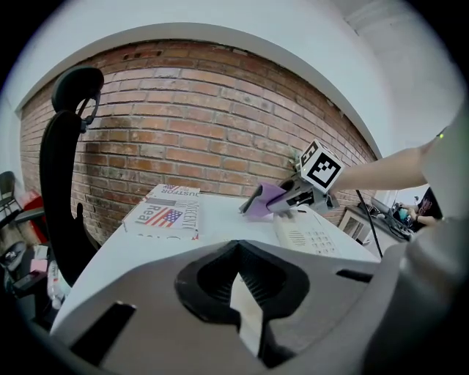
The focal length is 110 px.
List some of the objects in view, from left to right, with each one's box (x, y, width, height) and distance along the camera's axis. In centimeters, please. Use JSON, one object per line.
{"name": "american flag printed paper", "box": [123, 185, 76, 55], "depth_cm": 25.1}
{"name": "white telephone", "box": [273, 207, 68, 50], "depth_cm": 26.3}

